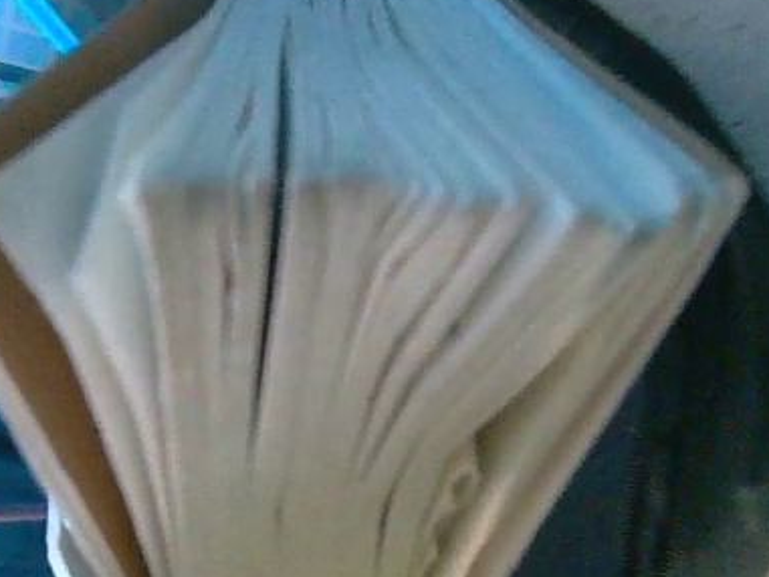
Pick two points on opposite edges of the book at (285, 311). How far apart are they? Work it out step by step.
True size ≈ 5.6 cm
Endpoints: (90, 558), (523, 13)
Apparent size = √((523 − 90)² + (558 − 13)²) = 696 px
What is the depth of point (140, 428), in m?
0.052
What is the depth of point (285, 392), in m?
0.051
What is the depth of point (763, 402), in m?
0.247
